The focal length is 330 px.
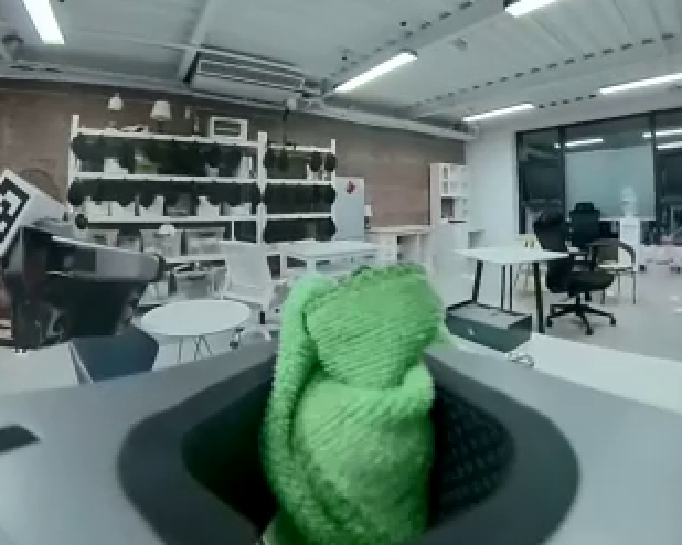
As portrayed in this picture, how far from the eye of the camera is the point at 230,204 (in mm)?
3591

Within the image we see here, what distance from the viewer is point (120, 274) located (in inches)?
10.11

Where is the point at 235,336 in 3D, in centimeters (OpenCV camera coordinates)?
(-89.1, 56.3, 286.0)

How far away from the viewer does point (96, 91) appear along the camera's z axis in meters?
2.92

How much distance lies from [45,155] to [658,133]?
8185 mm

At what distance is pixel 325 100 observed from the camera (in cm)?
436.0

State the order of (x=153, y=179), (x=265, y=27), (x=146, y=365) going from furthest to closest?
1. (x=153, y=179)
2. (x=265, y=27)
3. (x=146, y=365)

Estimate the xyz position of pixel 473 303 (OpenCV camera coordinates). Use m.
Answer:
(0.458, 0.121, 1.142)

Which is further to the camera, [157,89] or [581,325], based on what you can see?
[157,89]

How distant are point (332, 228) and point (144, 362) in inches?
131.24

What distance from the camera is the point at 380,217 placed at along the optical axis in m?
5.42

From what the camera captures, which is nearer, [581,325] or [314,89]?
[581,325]

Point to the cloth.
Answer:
(352, 418)

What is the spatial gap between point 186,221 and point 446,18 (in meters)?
3.33

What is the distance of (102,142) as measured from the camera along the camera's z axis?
2.74 metres

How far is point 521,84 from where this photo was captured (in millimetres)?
3657

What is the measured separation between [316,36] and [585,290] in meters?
3.58

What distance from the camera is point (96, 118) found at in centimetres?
294.9
